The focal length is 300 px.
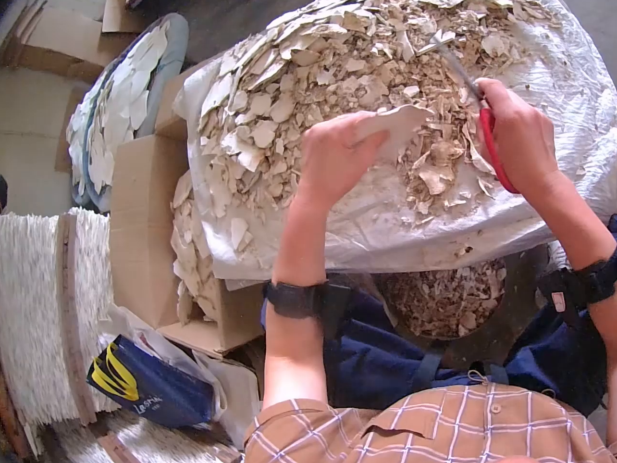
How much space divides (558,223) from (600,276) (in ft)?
0.215

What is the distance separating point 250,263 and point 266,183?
16.1 centimetres

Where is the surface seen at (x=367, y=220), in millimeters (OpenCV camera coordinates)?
(94, -17, 466)

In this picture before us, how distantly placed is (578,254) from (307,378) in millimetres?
307

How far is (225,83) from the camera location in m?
0.619

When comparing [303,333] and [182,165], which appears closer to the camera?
[303,333]

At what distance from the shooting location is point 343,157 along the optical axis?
0.890 feet

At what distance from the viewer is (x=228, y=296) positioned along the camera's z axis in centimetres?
64.4

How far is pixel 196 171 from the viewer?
0.678 m

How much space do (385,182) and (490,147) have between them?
23.6cm

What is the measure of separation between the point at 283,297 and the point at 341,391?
6.08 inches

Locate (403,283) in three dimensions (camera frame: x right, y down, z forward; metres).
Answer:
(0.221, 0.121, 0.660)

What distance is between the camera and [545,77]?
0.312m

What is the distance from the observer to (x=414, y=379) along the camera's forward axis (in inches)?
14.95

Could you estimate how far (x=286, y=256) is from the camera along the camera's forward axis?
0.303m

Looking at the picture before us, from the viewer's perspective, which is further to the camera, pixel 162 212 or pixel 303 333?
pixel 162 212

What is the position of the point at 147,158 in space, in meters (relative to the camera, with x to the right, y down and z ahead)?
(-0.531, -0.240, 0.831)

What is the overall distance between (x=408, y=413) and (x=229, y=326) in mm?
500

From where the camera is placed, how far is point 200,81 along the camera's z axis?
0.694 m

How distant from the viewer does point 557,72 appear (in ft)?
0.979
